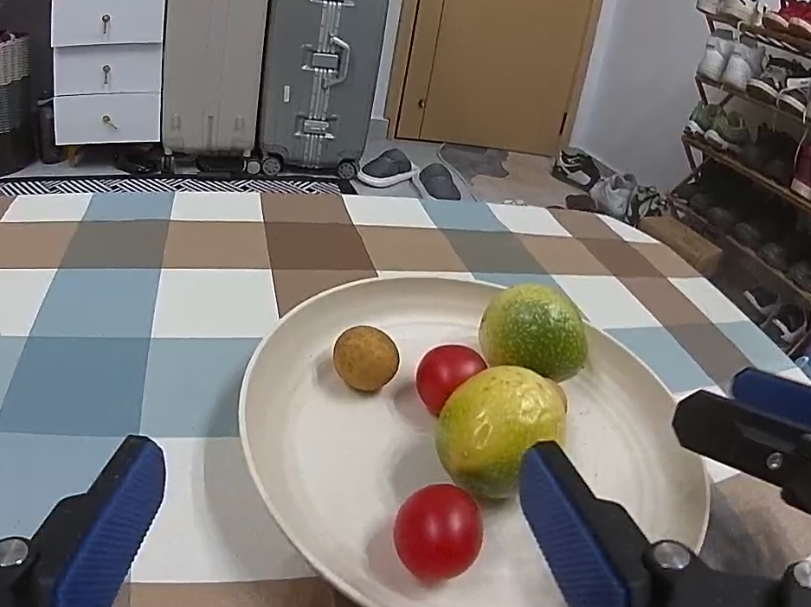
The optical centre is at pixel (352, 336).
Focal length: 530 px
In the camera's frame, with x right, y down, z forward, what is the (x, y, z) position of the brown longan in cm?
(1.2, 2.8, 26.0)
